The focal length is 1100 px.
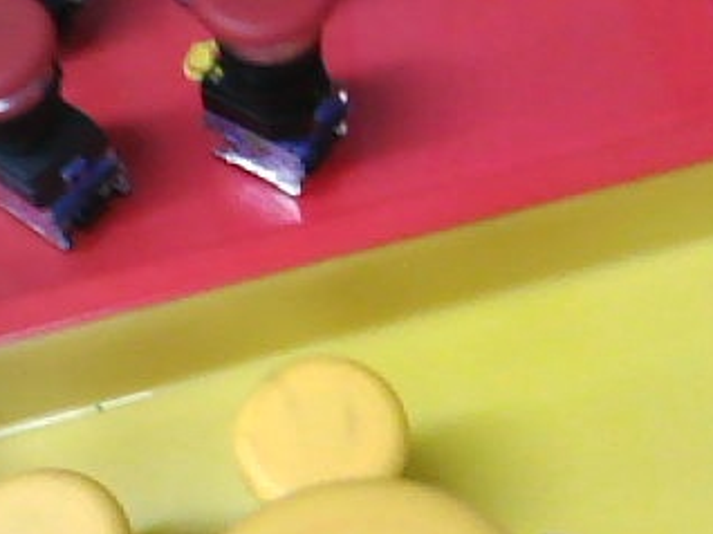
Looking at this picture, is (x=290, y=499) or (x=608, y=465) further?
(x=608, y=465)

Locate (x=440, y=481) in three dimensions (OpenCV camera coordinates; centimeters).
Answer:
(2.3, 5.9, 30.2)

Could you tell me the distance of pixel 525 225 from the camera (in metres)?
0.312

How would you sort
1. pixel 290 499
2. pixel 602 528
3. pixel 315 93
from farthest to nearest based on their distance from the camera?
1. pixel 315 93
2. pixel 602 528
3. pixel 290 499

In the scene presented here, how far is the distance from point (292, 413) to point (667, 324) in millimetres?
137

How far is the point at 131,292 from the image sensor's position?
297mm

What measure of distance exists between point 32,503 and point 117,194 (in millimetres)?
138

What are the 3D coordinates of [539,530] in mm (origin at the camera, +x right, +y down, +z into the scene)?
(49, 71, 295)

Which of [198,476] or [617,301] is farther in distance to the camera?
[617,301]

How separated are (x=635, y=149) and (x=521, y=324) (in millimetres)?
59

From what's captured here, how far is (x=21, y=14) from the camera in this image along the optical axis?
0.284 meters

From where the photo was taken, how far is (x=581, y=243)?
1.061ft

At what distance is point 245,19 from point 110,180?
3.07 inches

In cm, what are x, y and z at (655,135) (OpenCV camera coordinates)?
(8.6, -3.7, 31.9)

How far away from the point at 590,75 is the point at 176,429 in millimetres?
176

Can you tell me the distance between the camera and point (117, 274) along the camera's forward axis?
0.300 m

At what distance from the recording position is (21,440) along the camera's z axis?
1.013 ft

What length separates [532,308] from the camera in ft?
1.071

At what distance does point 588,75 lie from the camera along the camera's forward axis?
366 millimetres

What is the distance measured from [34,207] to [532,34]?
0.564ft

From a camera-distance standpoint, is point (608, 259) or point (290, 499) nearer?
point (290, 499)

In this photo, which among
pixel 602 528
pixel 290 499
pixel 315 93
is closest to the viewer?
pixel 290 499

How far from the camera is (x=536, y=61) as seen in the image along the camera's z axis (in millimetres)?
368
